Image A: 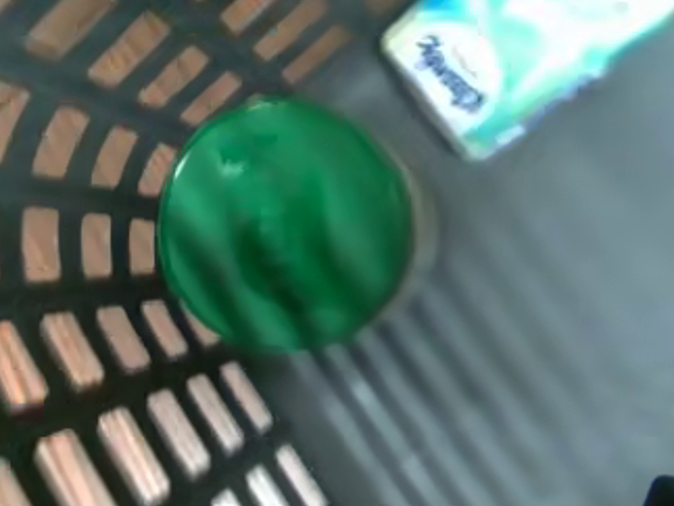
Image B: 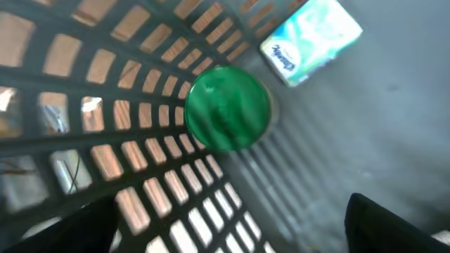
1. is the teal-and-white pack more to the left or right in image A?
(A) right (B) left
A
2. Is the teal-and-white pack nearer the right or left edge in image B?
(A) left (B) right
B
